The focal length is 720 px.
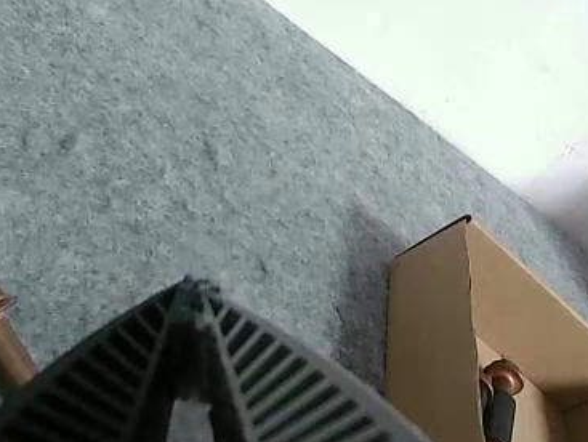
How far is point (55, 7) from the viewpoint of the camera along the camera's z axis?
0.298 m

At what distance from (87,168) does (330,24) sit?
0.251 m

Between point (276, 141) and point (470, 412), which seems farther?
point (276, 141)

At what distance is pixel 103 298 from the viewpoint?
237mm

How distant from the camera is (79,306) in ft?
0.751

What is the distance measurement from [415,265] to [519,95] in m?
0.215

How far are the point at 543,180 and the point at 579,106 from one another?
7.7 centimetres

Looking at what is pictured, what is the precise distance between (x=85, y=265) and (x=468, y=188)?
347 mm

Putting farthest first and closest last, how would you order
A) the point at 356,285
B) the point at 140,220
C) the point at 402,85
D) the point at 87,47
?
1. the point at 402,85
2. the point at 356,285
3. the point at 87,47
4. the point at 140,220

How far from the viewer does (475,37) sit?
48.4 centimetres

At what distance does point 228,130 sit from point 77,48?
0.082 meters

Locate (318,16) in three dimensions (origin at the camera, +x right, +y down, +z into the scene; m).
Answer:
(0.015, -0.131, 0.461)

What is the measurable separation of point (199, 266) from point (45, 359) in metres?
0.081

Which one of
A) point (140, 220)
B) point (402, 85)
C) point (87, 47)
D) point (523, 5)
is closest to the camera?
point (140, 220)

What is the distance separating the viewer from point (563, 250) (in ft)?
2.000

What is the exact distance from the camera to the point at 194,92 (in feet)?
1.115

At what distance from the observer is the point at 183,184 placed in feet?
0.978

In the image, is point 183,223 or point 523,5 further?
point 523,5

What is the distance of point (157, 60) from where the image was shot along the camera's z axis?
1.088 feet

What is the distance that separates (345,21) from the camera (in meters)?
0.466

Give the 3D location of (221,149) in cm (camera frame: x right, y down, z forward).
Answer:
(-3.3, -3.3, 33.1)

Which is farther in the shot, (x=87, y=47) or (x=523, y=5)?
(x=523, y=5)

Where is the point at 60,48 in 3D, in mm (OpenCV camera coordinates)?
(-95, -70, 286)
